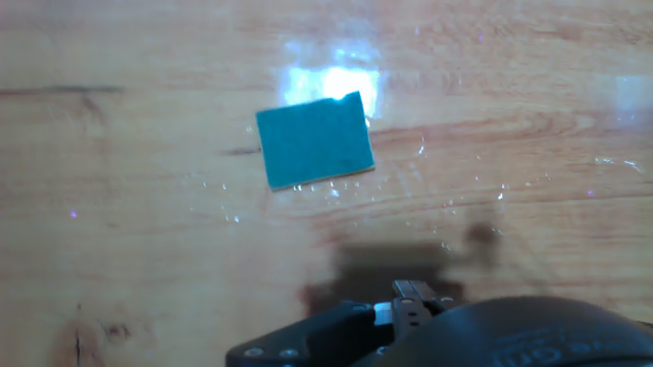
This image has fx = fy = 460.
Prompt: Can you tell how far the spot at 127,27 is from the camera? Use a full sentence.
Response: The camera sees the spot at 127,27 at a depth of 422 millimetres.

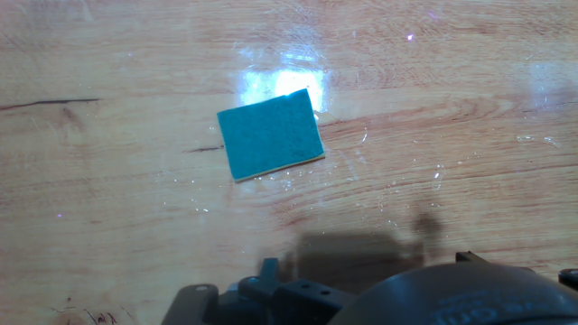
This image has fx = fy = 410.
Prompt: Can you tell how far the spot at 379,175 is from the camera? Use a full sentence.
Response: The camera sees the spot at 379,175 at a depth of 427 millimetres.

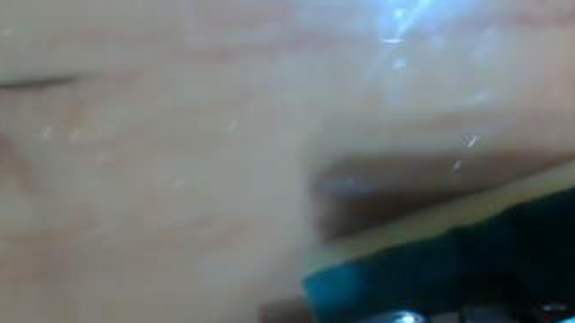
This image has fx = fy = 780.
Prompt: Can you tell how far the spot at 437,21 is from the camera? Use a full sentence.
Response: The camera sees the spot at 437,21 at a depth of 227 millimetres.

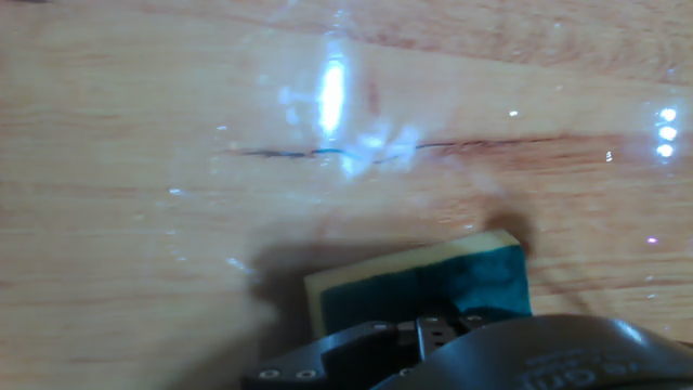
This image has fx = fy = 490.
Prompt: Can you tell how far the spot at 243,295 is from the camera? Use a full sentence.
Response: The camera sees the spot at 243,295 at a depth of 232 millimetres.

